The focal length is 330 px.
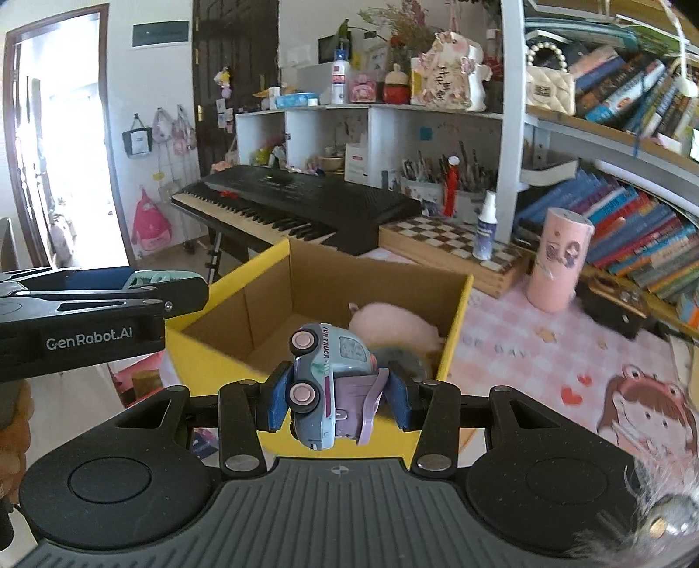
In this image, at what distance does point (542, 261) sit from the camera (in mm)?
453

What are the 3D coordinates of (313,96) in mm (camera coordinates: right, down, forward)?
(-83, -655, 964)

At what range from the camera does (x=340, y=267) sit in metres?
0.398

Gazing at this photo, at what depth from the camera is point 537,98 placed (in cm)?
44.2

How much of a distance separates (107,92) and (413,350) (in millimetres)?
2560

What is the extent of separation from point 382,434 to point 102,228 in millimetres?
2795

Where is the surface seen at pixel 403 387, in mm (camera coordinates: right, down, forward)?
(22, 32, 104)

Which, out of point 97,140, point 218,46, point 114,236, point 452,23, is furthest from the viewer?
point 114,236

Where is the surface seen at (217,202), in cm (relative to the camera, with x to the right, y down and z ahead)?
(-38.7, -28.4, 97.6)

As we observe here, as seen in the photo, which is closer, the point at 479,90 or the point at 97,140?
the point at 479,90

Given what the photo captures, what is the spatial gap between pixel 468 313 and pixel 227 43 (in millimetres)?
2078

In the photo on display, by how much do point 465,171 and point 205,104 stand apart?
78.95 inches

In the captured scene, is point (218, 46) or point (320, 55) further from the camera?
point (218, 46)

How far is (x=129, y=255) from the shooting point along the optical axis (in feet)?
7.127

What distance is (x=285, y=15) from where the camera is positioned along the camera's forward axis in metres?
1.115

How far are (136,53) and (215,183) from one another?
168.6 centimetres

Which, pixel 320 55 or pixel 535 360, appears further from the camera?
pixel 320 55

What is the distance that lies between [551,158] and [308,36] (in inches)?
43.11

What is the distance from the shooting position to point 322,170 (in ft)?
3.634

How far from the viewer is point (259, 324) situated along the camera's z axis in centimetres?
40.1

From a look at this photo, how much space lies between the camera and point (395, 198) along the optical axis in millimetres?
770

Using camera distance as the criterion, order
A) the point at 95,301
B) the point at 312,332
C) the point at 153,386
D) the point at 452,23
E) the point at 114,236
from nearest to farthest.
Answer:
1. the point at 95,301
2. the point at 312,332
3. the point at 452,23
4. the point at 153,386
5. the point at 114,236

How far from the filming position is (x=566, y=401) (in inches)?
12.04
